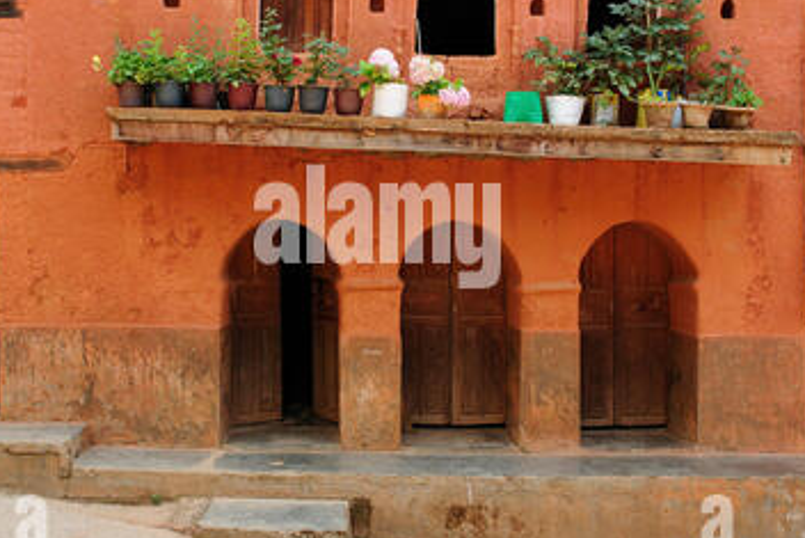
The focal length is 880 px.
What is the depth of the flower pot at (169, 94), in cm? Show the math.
Opposite edges: (153, 94), (185, 94)
True size ≈ 25.0 cm
Apparent size = 185 - 153 = 32 px
Distance = focal length * true size / apparent size = 880 * 25.0 / 32 = 687.5 cm
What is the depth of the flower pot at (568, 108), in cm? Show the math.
Opposite edges: (546, 109), (584, 109)
True size ≈ 32.9 cm
Apparent size = 584 - 546 = 38 px
Distance = focal length * true size / apparent size = 880 * 32.9 / 38 = 761.9 cm
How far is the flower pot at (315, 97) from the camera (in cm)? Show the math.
Opposite edges: (298, 99), (328, 99)
True size ≈ 24.8 cm
Apparent size = 328 - 298 = 30 px
Distance = focal length * true size / apparent size = 880 * 24.8 / 30 = 727.5 cm
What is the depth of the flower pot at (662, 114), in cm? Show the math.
Opposite edges: (641, 108), (678, 108)
True size ≈ 31.1 cm
Apparent size = 678 - 641 = 37 px
Distance = focal length * true size / apparent size = 880 * 31.1 / 37 = 739.7 cm
